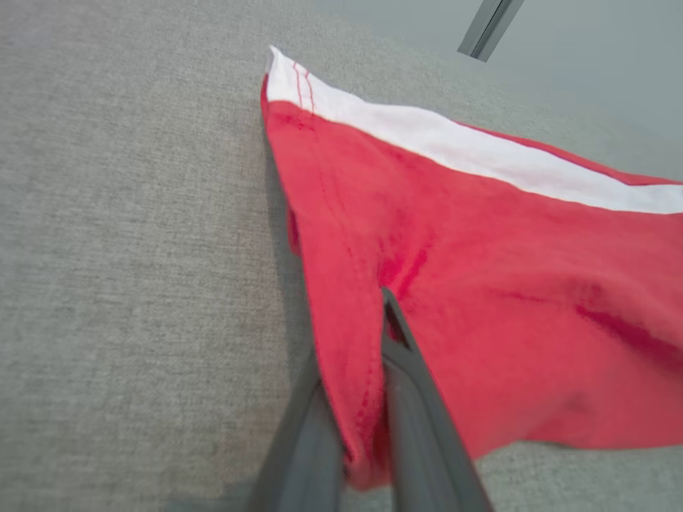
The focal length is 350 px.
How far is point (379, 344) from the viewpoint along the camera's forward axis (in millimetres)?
78

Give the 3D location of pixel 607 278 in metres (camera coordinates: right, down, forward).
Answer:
(0.106, 0.009, 0.128)

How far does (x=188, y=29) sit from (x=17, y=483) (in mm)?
210

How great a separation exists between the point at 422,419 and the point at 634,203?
208 millimetres

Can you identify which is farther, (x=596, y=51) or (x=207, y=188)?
(x=596, y=51)

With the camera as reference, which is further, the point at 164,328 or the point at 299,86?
the point at 299,86

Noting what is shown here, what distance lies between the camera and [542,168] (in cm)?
18.3

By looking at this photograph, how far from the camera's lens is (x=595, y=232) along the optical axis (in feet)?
0.537

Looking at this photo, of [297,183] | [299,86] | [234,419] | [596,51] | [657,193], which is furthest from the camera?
[596,51]

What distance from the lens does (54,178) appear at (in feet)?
0.392

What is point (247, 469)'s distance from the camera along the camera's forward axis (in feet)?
0.293

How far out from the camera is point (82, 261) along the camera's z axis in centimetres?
10.7

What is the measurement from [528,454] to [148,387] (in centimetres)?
12.1

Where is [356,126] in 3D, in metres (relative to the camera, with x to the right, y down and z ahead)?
(0.007, -0.058, 0.157)

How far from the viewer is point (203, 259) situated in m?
0.117

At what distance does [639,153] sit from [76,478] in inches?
16.88

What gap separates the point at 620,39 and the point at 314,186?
2.532 feet

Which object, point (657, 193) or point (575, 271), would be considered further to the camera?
point (657, 193)

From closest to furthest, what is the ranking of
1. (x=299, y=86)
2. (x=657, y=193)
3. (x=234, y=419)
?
(x=234, y=419)
(x=299, y=86)
(x=657, y=193)

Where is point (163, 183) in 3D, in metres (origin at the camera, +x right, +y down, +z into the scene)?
(-0.062, -0.026, 0.129)

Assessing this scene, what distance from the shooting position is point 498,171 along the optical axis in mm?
173

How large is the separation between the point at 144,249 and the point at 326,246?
2.31 inches

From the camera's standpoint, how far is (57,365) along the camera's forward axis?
91 mm
